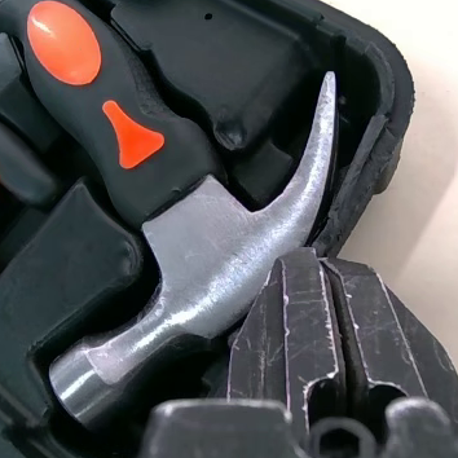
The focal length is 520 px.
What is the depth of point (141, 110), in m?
0.136
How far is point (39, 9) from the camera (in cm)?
14.9
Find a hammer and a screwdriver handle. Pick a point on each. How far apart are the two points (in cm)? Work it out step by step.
Hammer: at (215, 250), depth ≈ 12.1 cm
Screwdriver handle: at (149, 153), depth ≈ 13.2 cm
Gap in the image plane ≈ 3.1 cm
Depth gap = 13.2 - 12.1 = 1.1 cm
Distance = √(gap in the image plane² + depth gap²) = √(3.1² + 1.1²) = 3.3 cm
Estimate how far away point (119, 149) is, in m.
0.133
